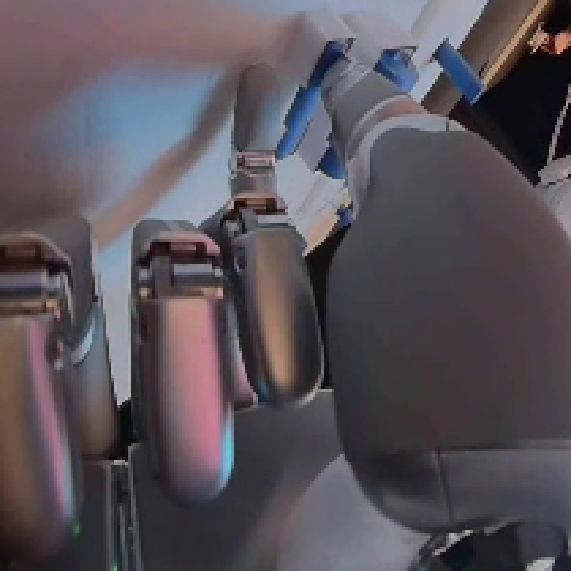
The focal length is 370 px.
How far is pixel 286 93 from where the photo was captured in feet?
0.43

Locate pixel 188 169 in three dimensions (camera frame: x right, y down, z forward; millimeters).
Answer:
(-37, -34, 132)

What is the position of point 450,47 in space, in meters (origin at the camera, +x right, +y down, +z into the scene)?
(0.117, -0.132, 0.216)

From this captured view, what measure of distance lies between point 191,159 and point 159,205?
0.066ft

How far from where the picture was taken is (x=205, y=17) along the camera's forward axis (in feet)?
0.27

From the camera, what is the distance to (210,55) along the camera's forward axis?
95mm

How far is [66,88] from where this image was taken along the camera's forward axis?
0.07 metres

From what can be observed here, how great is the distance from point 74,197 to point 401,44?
13.5 cm

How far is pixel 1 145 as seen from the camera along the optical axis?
6.6 cm

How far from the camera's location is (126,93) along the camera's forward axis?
0.08 m

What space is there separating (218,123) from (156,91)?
1.42 inches

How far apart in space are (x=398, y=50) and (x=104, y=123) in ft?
0.39

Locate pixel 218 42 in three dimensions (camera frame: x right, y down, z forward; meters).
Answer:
(-0.020, -0.054, 0.093)

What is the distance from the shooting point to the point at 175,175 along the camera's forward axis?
12.8cm

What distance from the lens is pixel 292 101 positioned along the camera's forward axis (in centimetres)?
13.3

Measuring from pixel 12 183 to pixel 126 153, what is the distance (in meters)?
0.04

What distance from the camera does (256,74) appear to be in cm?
11.0
